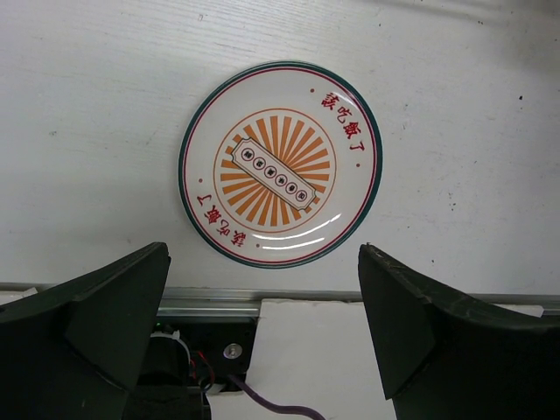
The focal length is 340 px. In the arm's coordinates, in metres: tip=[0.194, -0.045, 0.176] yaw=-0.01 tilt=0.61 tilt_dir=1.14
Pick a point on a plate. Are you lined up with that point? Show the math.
Plate: pixel (281, 157)
Where the gripper would land if it went straight down: (218, 175)
Error right in the picture ≈ 0.055 m
Error up in the picture ≈ 0.013 m
Picture right, in the arm's axes = (cos(yaw), sin(yaw)) = (cos(-0.01), sin(-0.01)) = (1.000, -0.010)
Picture up, in the arm's axes = (-sin(yaw), cos(yaw)) = (0.010, 1.000)
Move = error right · picture right + error up · picture up = 0.055 · (1.000, -0.010) + 0.013 · (0.010, 1.000) = (0.055, 0.012) m
Goal = tip + move = (0.194, -0.045) + (0.055, 0.012) = (0.249, -0.033) m
Distance to move = √(0.055² + 0.012²) = 0.056 m
Lined up (within 0.02 m)? 0.056 ≥ 0.02, so no
